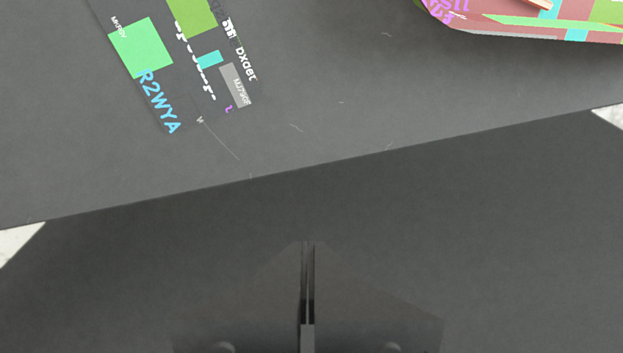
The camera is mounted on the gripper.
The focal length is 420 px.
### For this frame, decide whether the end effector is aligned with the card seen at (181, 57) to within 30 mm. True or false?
false

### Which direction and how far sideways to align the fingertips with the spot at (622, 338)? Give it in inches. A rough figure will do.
right 8 in

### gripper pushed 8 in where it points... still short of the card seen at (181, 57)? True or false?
false

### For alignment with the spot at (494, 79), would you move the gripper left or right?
right

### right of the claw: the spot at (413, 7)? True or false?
true

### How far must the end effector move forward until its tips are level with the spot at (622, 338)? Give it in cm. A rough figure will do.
about 7 cm

